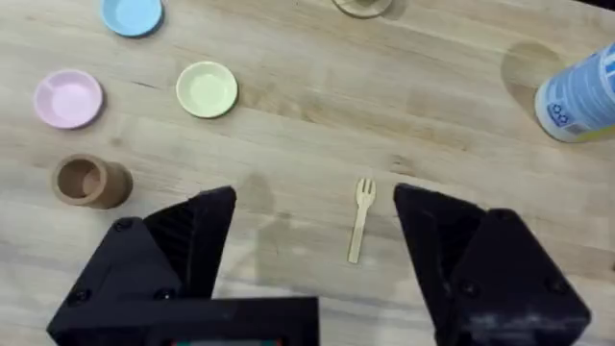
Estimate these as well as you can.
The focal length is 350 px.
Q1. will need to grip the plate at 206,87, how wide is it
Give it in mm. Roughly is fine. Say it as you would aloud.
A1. eighty millimetres

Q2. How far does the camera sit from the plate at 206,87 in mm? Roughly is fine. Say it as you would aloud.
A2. four hundred seventy-six millimetres

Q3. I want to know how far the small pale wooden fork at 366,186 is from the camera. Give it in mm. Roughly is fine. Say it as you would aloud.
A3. four hundred seventy-eight millimetres

